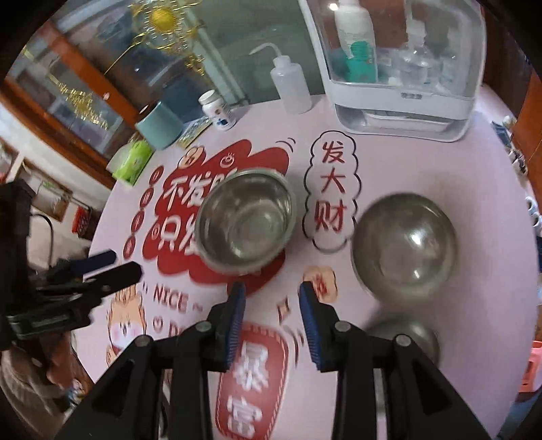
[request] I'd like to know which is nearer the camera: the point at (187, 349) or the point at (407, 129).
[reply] the point at (187, 349)
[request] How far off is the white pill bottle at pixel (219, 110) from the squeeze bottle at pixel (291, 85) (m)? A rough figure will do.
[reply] ~0.17 meters
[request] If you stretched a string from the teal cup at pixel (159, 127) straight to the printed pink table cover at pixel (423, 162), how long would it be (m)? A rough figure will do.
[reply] ~0.62 meters
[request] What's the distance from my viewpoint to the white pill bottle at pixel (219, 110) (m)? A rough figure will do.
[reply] ~0.39 meters
